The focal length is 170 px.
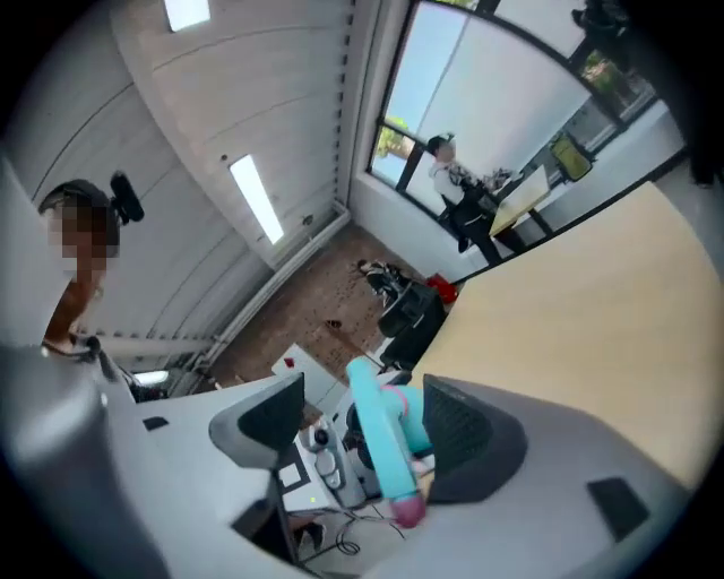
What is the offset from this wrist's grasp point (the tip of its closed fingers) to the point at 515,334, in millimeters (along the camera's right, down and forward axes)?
(471, 67, 303)

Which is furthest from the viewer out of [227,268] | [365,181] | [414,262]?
[414,262]

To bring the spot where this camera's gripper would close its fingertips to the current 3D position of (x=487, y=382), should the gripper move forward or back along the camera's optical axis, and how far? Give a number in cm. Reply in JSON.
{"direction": "forward", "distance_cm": 28.5}

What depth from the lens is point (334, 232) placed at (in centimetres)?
325.0

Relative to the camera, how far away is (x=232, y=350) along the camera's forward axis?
2601 millimetres

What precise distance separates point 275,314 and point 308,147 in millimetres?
2646

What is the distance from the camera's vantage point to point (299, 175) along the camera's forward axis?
1.945 metres

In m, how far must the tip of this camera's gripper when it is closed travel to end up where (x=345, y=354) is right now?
3.037

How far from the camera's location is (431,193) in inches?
89.32

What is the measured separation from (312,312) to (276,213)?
5.737 feet

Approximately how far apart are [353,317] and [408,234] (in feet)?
5.872

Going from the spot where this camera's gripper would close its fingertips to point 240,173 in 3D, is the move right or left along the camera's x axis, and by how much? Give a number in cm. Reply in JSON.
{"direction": "left", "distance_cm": 92.7}

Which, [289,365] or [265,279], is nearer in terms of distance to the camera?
[289,365]

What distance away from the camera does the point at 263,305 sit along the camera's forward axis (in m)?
2.880

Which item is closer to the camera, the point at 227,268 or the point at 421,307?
the point at 421,307

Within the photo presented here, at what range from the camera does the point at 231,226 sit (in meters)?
1.623

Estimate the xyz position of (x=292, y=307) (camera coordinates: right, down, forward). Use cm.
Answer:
(-125.3, 23.0, 297.2)

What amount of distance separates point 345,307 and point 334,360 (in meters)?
0.977

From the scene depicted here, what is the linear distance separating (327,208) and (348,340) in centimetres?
260.3

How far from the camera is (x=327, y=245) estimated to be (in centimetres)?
333.8

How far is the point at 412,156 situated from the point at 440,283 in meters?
1.950

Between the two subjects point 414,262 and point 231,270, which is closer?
point 231,270

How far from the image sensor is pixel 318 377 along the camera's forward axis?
7.294 ft

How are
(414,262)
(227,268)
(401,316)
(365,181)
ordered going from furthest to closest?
(414,262) > (365,181) > (227,268) > (401,316)

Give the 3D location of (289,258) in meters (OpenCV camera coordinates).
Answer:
(-1.405, -0.696, 3.133)

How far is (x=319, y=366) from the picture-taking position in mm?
2272

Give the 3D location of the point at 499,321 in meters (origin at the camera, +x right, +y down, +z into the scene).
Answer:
(0.486, 0.097, 0.506)
